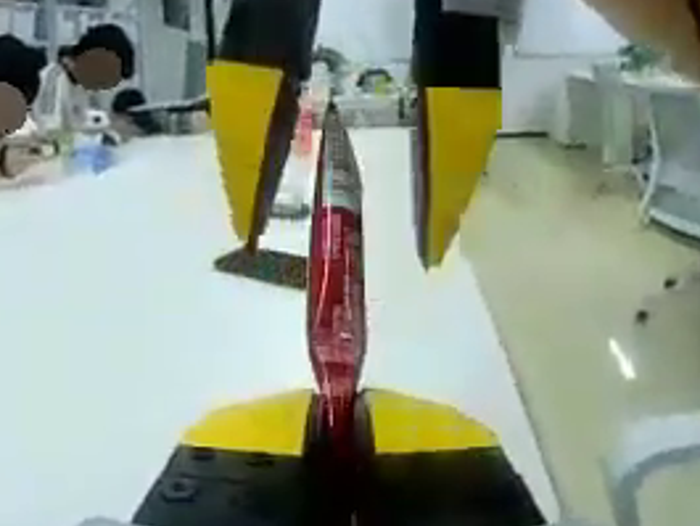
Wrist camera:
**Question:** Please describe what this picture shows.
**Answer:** Black and yellow gripper jaws at the bottom hold a thin, shiny red and silver item upright over a white table, with another pair of black and yellow jaws above it and people and office furniture in the background.

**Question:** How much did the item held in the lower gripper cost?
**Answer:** The photo doesn't show a price, so I can't tell how much it cost.

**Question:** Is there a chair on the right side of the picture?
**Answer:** Yes, there is a chair on the right side.

**Question:** how far is it the spot at 231,263 to the white table seen at 33,395
**Answer:** It's about 0.357 meters.

